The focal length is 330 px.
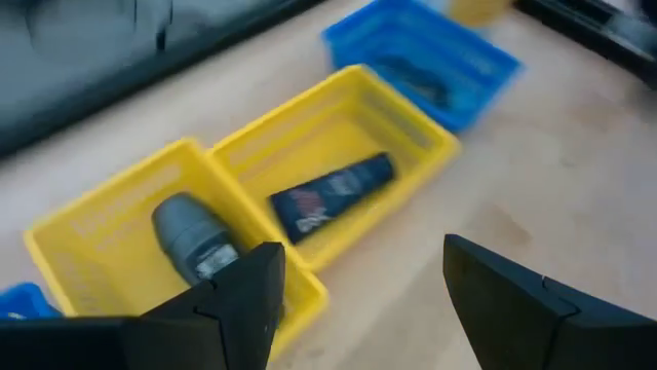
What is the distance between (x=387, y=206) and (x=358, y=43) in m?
0.190

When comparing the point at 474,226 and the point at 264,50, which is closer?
the point at 474,226

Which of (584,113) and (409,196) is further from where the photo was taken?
(584,113)

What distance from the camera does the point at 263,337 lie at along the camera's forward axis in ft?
0.271

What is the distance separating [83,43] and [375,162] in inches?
12.75

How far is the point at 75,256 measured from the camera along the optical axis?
21.3 centimetres

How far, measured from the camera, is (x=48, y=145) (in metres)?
0.283

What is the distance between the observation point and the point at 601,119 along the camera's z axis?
0.337 m

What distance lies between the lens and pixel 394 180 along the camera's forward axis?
0.276 metres

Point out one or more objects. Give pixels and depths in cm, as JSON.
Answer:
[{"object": "grey bottle", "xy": [195, 238], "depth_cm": 20.5}, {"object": "dark tube", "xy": [331, 195], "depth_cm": 25.6}, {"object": "yellow trays", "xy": [339, 154], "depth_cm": 29.0}]

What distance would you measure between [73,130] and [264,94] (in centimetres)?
17.1

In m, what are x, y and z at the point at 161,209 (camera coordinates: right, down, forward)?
(-0.112, 0.013, 0.219)

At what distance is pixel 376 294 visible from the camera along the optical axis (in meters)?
0.238

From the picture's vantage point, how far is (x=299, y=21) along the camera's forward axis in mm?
382

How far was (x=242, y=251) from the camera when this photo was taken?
0.220 metres

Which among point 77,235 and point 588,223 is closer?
point 77,235

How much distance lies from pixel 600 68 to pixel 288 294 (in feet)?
1.395

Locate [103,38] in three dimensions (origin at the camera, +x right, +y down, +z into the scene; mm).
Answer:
(-238, -157, 343)
